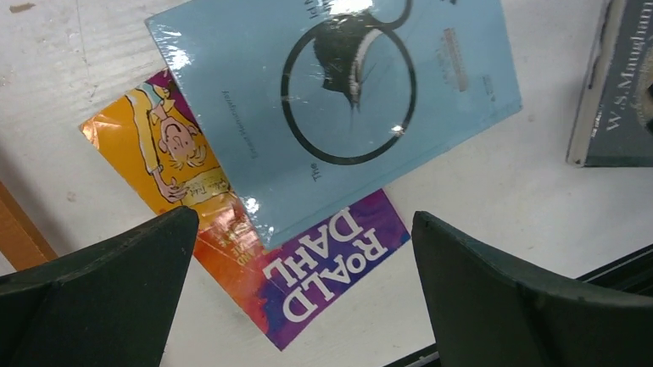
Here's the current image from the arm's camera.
the Roald Dahl book seen at (x=283, y=283) camera depth (metres): 0.258
the black circle drawing seen at (x=343, y=36) side relative to gripper (left/right): right
the light-blue book seen at (x=340, y=64) along-axis offset from the fingertips (metres): 0.109
the black circle drawing seen at (x=343, y=36) ahead of fingertips along the gripper's pointing direction (metres): 0.120
